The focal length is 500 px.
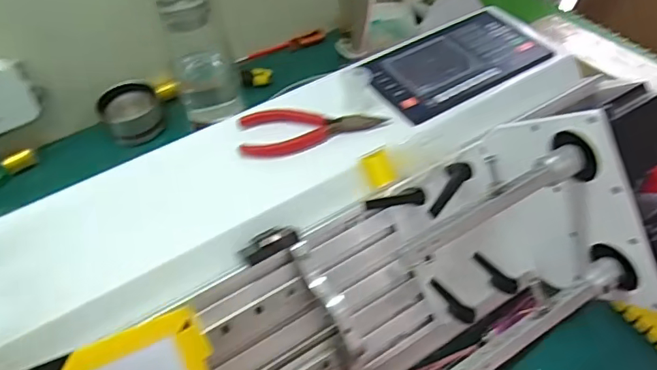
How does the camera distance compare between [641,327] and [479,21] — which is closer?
[641,327]

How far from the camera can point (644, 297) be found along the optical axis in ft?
1.073

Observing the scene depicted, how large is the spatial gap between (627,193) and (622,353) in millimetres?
194

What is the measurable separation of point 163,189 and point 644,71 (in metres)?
0.535

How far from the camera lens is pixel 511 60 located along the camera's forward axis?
46.8 centimetres

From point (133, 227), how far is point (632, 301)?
1.269 feet

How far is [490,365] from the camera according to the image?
0.300 meters

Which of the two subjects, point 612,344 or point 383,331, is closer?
point 383,331

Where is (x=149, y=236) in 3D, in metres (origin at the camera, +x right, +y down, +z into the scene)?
(-0.156, 0.045, 0.438)

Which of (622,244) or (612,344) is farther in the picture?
(612,344)

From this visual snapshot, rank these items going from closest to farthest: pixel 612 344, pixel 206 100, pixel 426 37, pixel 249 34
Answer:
pixel 612 344 < pixel 426 37 < pixel 206 100 < pixel 249 34

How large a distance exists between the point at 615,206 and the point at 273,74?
49.7cm

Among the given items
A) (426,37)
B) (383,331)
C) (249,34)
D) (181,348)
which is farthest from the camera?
(249,34)

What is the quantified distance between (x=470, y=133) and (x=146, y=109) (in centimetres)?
40.9

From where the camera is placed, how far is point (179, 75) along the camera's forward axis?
59.6 centimetres

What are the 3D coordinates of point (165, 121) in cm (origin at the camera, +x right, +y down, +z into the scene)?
(-21.0, -8.1, 64.4)

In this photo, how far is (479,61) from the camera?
1.547ft

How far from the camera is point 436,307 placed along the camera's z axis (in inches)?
15.63

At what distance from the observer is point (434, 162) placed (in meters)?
0.397

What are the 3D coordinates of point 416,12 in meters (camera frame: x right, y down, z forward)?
(0.131, -0.258, 0.746)

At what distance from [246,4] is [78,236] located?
1.534 feet

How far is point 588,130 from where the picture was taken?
0.309 metres

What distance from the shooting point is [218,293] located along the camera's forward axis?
334 millimetres
